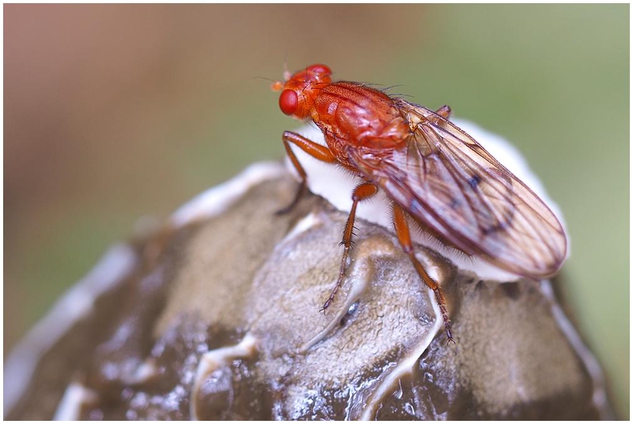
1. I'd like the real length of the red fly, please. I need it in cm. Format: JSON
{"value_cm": 1.0}
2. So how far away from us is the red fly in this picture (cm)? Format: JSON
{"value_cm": 2.5}
